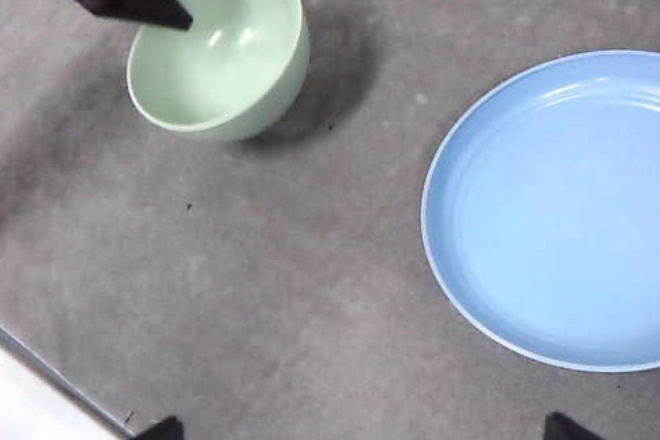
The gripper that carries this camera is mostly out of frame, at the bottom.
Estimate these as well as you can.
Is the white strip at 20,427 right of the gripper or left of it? left
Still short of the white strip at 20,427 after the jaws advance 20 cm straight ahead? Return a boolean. true
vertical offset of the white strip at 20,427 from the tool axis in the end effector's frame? down by 17.3 cm
